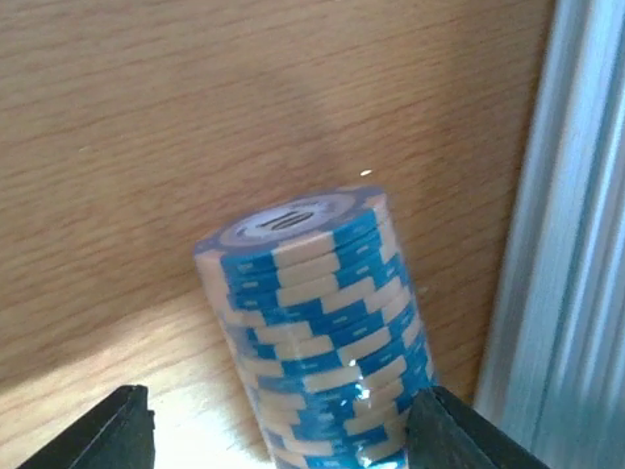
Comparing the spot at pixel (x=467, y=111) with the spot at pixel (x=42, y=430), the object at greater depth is the spot at pixel (x=467, y=111).
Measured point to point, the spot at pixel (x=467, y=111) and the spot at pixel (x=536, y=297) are 6.2 centimeters apart.
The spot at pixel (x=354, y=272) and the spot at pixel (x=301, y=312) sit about 1.1 centimeters from each other.
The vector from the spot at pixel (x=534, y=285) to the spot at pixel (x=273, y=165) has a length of 6.2 centimeters.
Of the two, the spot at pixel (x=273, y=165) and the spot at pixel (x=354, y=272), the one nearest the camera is the spot at pixel (x=354, y=272).
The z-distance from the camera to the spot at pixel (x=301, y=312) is 8.9 centimeters.
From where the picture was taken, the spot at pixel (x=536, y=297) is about 10.6 centimeters away.
